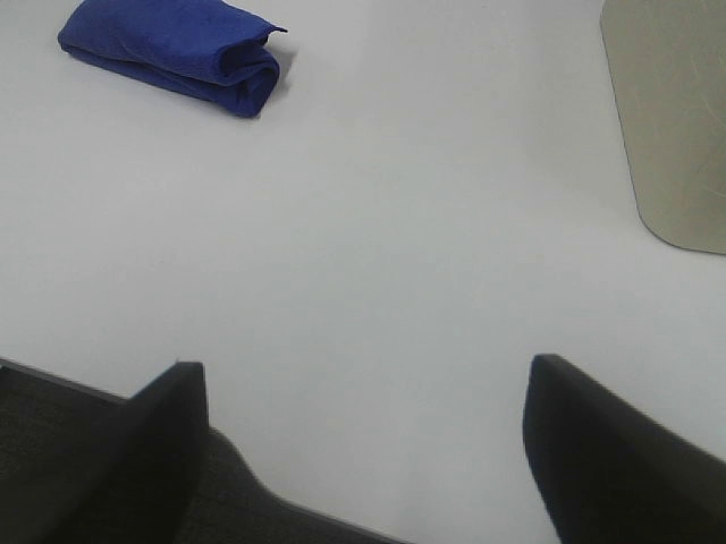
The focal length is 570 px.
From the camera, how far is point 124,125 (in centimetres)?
44.5

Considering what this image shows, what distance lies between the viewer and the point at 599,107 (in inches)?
18.56

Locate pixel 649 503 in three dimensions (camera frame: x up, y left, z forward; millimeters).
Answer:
(-33, -37, 75)

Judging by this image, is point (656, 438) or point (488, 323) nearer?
point (656, 438)

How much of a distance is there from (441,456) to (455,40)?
36.7 cm

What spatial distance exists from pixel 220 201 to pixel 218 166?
0.110ft

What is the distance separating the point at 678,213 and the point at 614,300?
6.7 cm

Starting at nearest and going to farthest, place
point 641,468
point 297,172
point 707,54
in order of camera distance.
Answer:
point 641,468, point 707,54, point 297,172

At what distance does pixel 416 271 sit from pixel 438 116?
0.150m

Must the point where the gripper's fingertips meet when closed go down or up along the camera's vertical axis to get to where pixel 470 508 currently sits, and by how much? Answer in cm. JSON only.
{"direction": "down", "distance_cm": 10.7}

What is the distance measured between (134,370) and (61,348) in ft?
0.154

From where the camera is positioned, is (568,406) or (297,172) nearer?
(568,406)

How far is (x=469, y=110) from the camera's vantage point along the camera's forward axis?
471 mm

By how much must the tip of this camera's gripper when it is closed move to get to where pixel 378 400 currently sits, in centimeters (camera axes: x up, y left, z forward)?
(-5.7, -0.9, 21.9)

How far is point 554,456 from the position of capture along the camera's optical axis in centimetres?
10.7

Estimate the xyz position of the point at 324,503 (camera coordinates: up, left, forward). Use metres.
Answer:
(-0.135, 0.021, 0.307)

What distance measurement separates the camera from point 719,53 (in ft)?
0.971

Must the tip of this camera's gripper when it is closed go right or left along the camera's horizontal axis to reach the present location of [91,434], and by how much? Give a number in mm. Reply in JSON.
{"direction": "left", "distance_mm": 41}

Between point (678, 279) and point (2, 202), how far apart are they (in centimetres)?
46.5

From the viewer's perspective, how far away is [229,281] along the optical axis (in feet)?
1.234

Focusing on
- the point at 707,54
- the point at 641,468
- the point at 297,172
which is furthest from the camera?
the point at 297,172

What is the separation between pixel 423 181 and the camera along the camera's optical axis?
43.0 centimetres

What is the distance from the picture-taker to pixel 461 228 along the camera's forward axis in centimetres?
40.8

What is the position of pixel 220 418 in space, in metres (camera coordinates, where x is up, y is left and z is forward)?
(-0.096, 0.082, 0.328)

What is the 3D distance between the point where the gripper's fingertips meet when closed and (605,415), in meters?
0.049

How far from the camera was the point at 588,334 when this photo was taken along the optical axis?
36.2 cm
